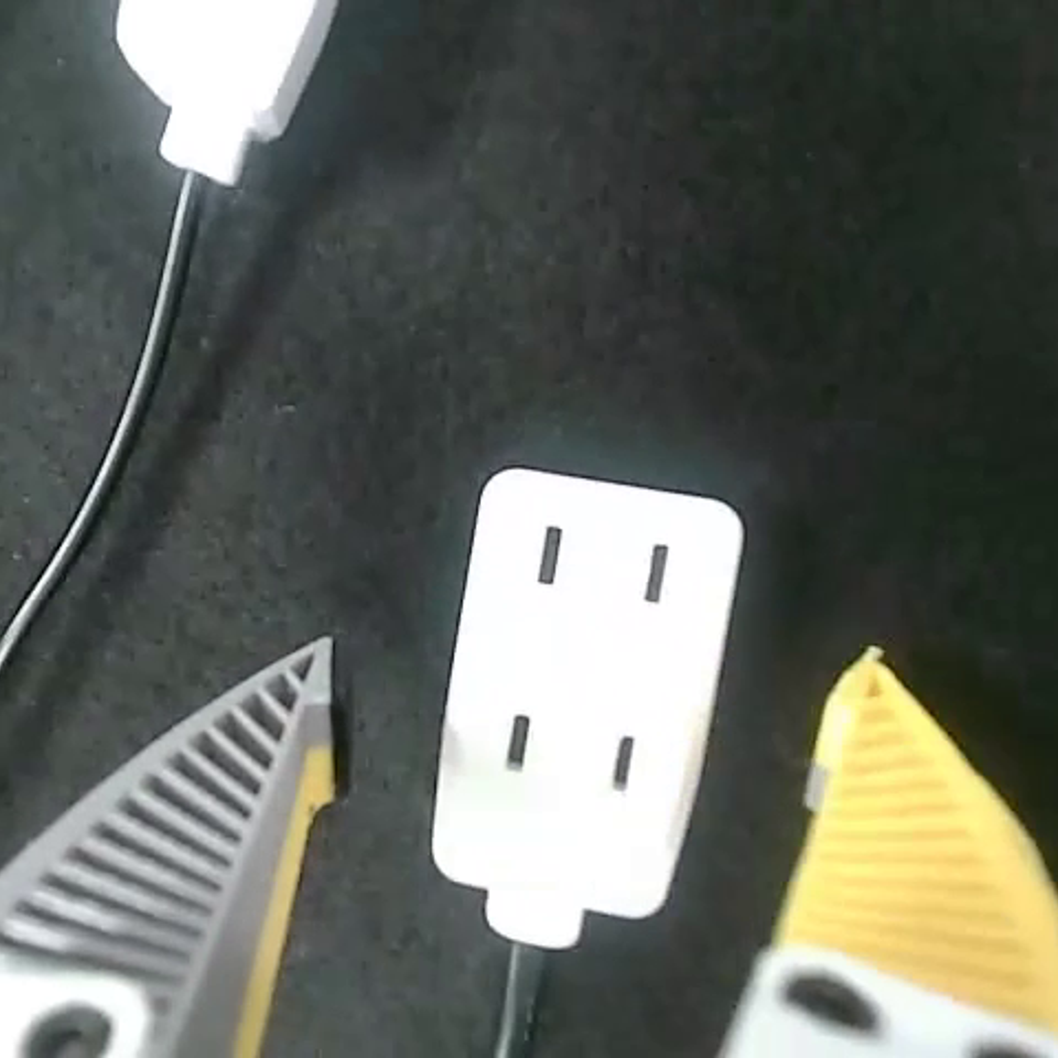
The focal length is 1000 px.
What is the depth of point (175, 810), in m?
0.096
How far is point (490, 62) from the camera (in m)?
0.131
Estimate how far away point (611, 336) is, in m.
0.130
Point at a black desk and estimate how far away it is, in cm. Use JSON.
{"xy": [860, 265], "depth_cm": 12.4}
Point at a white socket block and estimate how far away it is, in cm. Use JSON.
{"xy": [585, 695], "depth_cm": 11.5}
